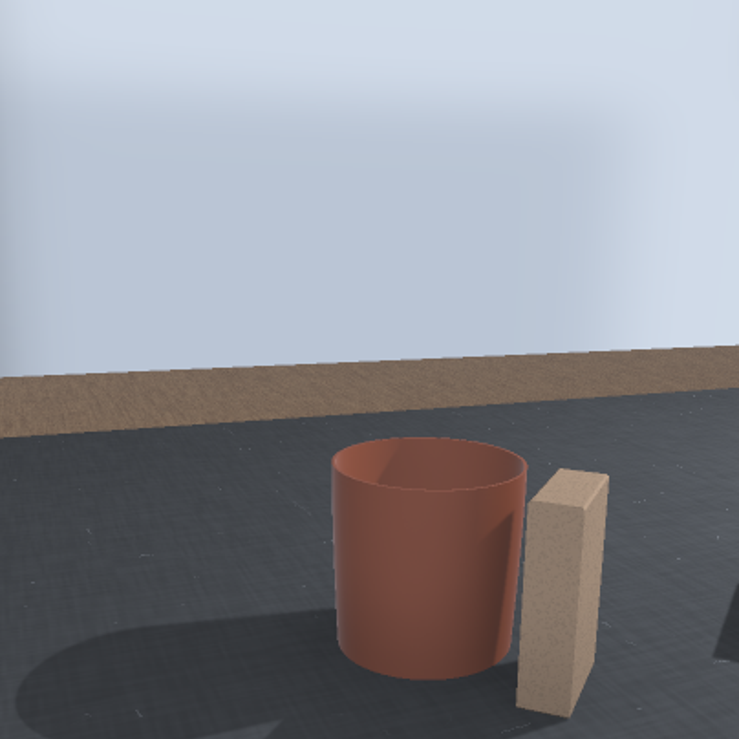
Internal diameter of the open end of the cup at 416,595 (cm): 6.5
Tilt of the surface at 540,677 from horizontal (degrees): 90
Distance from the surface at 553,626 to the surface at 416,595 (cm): 4.6
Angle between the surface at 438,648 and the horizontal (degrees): 87
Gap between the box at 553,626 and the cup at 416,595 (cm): 1.1
